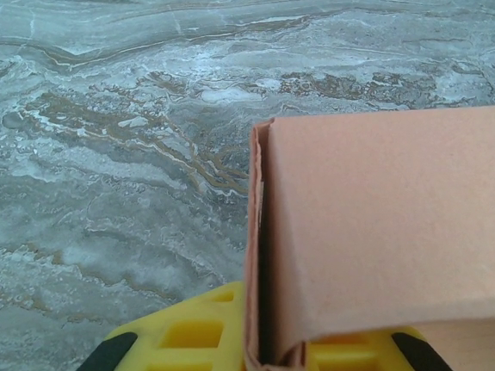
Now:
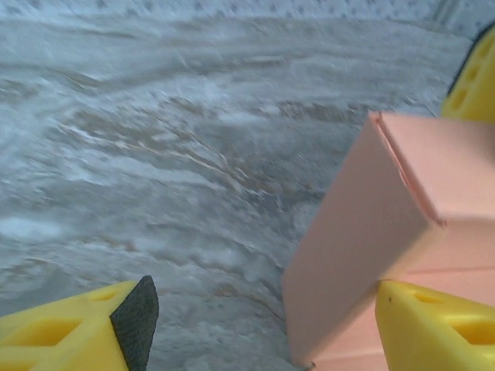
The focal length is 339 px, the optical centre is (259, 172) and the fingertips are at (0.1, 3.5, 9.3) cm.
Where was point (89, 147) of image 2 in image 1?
[45, 136]
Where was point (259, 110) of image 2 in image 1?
[255, 86]
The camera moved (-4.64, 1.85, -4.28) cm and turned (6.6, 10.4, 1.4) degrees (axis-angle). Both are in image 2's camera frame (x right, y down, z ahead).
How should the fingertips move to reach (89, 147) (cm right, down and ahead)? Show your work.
Match in image 1: (45, 136)
Lens distortion: small
Corrected for the turn = (45, 136) rotated by (-6.6, -10.4, -1.4) degrees = (-52, 180)
Disparity in x = -52 − 89 = -141 px
Pixels from centre = -52 − 259 = -311 px
Depth = (focal length × move right − pixels from centre × move ahead) / disparity = (339 × (-4.64) − (-311) × (-4.28)) / (-141) = (-1572.96 − 1331.08) / (-141) = -2904.04 / (-141) = 20.6 cm
Right of the camera = (x − centre x) × depth / focal length = (89 − 259) × 20.6 / 339 = -10.3 cm
Down from the camera = (y − centre y) × depth / focal length = (147 − 172) × 20.6 / 339 = -1.5 cm
From the fingertips = (right, down, depth) − fingertips = (-10.3, -1.5, 20.6) − (0.1, 3.5, 9.3) = (-10.4, -5.0, 11.3) cm
If I closed now, would that point be between the fingertips? no
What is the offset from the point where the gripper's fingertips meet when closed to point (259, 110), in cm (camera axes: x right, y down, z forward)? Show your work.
Match in image 1: (255, 86)
Lens distortion: small
Corrected for the turn = (255, 86) rotated by (-6.6, -10.4, -1.4) degrees = (192, 126)
Disparity in x = 192 − 259 = -67 px
Pixels from centre = 192 − 259 = -67 px
Depth = (focal length × move right − pixels from centre × move ahead) / disparity = (339 × (-4.64) − (-67) × (-4.28)) / (-67) = (-1572.96 − 286.76) / (-67) = -1859.72 / (-67) = 27.8 cm
Right of the camera = (x − centre x) × depth / focal length = (259 − 259) × 27.8 / 339 = 0.0 cm
Down from the camera = (y − centre y) × depth / focal length = (110 − 172) × 27.8 / 339 = -5.1 cm
From the fingertips = (right, down, depth) − fingertips = (0.0, -5.1, 27.8) − (0.1, 3.5, 9.3) = (-0.1, -8.6, 18.5) cm
If I closed now, would that point be between the fingertips? no
